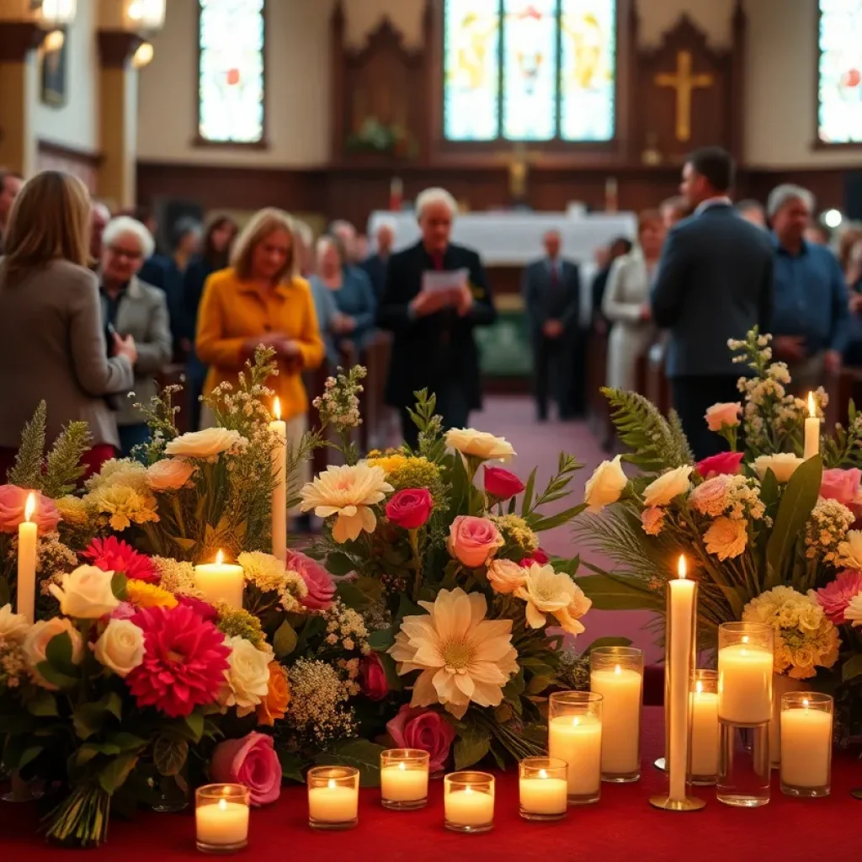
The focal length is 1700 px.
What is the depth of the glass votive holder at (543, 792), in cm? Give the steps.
Opposite edges: (542, 756), (542, 820)
Real size ≈ 8.0 cm
Apparent size = 820 - 756 = 64 px
Depth = focal length · real size / apparent size = 1700 · 8.0 / 64 = 212.5 cm
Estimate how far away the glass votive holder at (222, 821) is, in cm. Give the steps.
Opposite edges: (222, 783), (222, 851)
Real size ≈ 8.0 cm
Apparent size = 851 - 783 = 68 px
Depth = focal length · real size / apparent size = 1700 · 8.0 / 68 = 200.0 cm
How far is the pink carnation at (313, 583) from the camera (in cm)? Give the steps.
Opposite edges: (301, 552), (324, 610)
Real size ≈ 8.7 cm
Apparent size = √((324 - 301)² + (610 - 552)²) = 62 px
Depth = focal length · real size / apparent size = 1700 · 8.7 / 62 = 238.5 cm
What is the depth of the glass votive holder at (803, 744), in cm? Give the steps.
Opposite edges: (806, 691), (806, 796)
Real size ≈ 13.8 cm
Apparent size = 796 - 691 = 105 px
Depth = focal length · real size / apparent size = 1700 · 13.8 / 105 = 223.4 cm
